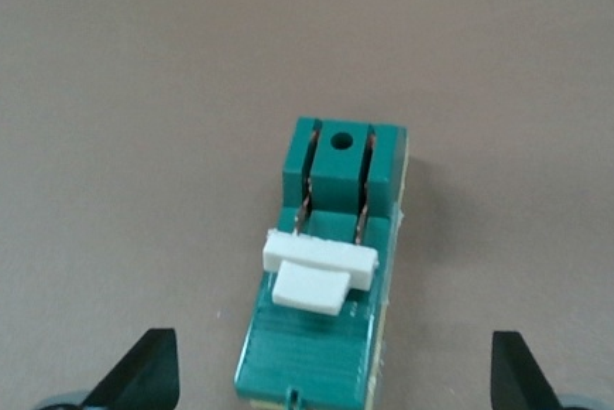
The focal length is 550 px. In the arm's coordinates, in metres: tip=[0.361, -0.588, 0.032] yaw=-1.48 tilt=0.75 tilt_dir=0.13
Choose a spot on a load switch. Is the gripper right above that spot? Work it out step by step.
Load switch: at (315, 334)
Where the gripper would land: (338, 376)
Gap right in the image ≈ -0.008 m
Gap up in the image ≈ 0.015 m
Image right, in the arm's axes = (cos(yaw), sin(yaw)) = (cos(-1.48), sin(-1.48)) = (0.091, -0.996)
Image up, in the arm's axes = (-sin(yaw), cos(yaw)) = (0.996, 0.091)
Move = gap right · image right + gap up · image up = -0.008 · (0.091, -0.996) + 0.015 · (0.996, 0.091) = (0.014, 0.009) m
New position = tip + move = (0.361, -0.588) + (0.014, 0.009) = (0.375, -0.579) m
Length of the move = √(0.014² + 0.009²) = 0.017 m
Lined up (within 0.02 m)? 0.017 < 0.02, so yes
